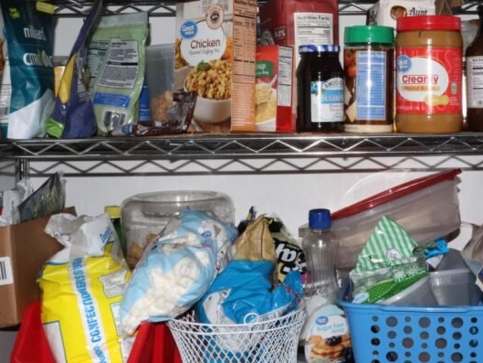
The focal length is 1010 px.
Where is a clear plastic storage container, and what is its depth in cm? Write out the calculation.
Pixel: (405, 210)
Edges: (300, 233), (457, 191)
Size in pixels = sqrt((457 - 300)^2 + (233 - 191)^2) = 163 px
Actual size: about 26.3 cm
Depth = focal length * actual size / size in pixels = 1010 * 26.3 / 163 = 163.0 cm
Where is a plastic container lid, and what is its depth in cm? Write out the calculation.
Pixel: (396, 194)
Edges: (332, 217), (460, 170)
Size in pixels = sqrt((460 - 332)^2 + (217 - 170)^2) = 136 px
Actual size: about 22.0 cm
Depth = focal length * actual size / size in pixels = 1010 * 22.0 / 136 = 163.4 cm
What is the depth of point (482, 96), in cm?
149.0
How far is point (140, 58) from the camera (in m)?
1.562
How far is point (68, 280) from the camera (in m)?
1.441
